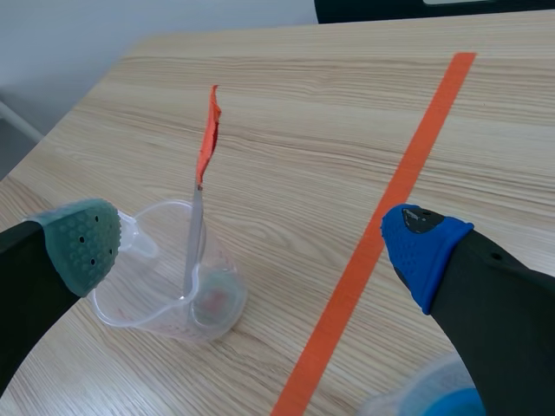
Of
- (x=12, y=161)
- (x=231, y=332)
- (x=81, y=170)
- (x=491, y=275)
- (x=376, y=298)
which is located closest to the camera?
(x=491, y=275)

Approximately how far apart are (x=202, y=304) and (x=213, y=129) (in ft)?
0.40

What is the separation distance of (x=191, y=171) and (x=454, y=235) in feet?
1.21

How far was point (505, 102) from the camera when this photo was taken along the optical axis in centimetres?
30.0

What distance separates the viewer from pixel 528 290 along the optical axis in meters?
0.06

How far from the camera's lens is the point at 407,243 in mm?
102

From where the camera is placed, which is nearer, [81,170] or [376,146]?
[376,146]

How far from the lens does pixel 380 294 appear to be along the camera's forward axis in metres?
0.25

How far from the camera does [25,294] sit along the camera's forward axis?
0.251ft

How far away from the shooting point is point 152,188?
0.43 metres

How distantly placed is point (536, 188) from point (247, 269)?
0.24 meters

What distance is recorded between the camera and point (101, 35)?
3.154ft

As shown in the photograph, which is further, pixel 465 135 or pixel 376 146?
pixel 376 146

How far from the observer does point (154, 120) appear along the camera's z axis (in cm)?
52.1

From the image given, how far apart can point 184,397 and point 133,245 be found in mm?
125

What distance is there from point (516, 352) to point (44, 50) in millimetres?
1261

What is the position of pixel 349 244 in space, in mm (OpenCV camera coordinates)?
(56, 32, 282)

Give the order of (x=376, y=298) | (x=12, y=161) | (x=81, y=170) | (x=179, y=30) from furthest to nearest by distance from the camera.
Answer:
1. (x=12, y=161)
2. (x=179, y=30)
3. (x=81, y=170)
4. (x=376, y=298)

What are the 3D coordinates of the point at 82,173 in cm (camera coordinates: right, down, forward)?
(-30.7, -5.0, 51.6)

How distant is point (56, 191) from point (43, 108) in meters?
0.80

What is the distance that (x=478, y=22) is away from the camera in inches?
14.53

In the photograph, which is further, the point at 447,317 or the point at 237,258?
the point at 237,258

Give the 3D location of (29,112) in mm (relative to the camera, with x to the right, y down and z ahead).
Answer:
(-841, -311, 1109)
